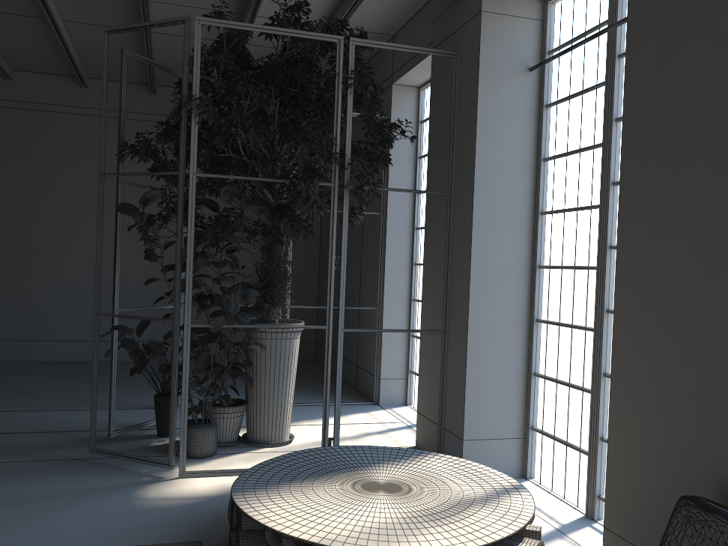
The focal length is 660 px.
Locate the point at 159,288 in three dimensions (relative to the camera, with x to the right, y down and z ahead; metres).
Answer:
(-3.22, 0.25, 10.43)

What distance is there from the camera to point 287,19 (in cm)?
542

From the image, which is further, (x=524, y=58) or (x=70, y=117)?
(x=70, y=117)

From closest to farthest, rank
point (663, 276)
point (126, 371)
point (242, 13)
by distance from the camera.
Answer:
1. point (663, 276)
2. point (242, 13)
3. point (126, 371)

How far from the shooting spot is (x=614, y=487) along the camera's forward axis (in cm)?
341

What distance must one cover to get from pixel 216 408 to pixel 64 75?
6778 mm

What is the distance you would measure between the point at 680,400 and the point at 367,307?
5.02 m

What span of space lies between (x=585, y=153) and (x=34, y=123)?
27.6 feet

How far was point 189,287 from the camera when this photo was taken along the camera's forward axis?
4902 mm

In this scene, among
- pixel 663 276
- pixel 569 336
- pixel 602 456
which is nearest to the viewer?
pixel 663 276

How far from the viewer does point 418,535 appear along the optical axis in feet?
10.3

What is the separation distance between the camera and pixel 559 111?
5.05 metres

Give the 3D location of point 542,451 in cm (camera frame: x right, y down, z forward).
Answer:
(137, 137, 509)

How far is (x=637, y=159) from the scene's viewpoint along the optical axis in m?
3.33

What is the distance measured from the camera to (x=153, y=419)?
6645 millimetres

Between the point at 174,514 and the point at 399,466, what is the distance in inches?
57.4

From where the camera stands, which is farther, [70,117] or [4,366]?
[70,117]

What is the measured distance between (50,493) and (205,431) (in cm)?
127

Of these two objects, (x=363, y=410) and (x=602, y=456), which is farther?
(x=363, y=410)

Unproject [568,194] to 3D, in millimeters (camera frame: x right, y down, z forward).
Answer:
(1499, -577, 4899)

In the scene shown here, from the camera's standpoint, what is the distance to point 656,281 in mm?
3174

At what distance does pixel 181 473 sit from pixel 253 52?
566 cm

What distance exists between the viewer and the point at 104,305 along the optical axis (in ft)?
33.5
